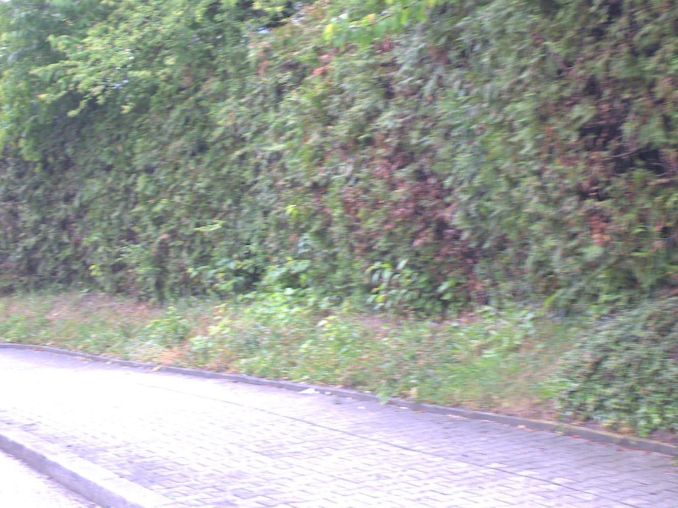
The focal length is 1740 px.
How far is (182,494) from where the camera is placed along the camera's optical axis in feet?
29.4

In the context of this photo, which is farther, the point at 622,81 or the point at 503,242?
the point at 503,242

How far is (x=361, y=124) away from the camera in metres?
13.3

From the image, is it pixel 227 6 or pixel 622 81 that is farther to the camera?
pixel 227 6

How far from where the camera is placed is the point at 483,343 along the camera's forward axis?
11.9 meters

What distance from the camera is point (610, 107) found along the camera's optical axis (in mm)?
9936

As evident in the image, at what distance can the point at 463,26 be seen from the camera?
12133 mm

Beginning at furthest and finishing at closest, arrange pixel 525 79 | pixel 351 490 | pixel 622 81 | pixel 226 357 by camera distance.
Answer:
pixel 226 357
pixel 525 79
pixel 622 81
pixel 351 490

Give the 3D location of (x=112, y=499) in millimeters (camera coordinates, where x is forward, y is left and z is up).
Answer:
(9125, 1191, -1286)

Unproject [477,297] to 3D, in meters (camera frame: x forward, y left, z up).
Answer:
(12.62, -1.00, -0.32)

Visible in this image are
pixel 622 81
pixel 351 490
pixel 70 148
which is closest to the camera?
pixel 351 490

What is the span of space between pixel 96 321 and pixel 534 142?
35.1 feet

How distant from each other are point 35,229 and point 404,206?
32.7 feet

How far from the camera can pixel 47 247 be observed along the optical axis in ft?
71.3

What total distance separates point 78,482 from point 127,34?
9.83 m

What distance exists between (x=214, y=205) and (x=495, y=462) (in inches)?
330

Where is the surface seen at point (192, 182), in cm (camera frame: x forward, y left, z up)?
(1765, 149, 72)

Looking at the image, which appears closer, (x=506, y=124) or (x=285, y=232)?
(x=506, y=124)

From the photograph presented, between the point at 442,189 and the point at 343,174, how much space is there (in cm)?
154

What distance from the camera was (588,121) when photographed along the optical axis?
9.87 meters

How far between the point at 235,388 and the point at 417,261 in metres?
2.21

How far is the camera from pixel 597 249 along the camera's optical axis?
10.0 metres

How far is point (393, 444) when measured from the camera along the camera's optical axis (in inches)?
406
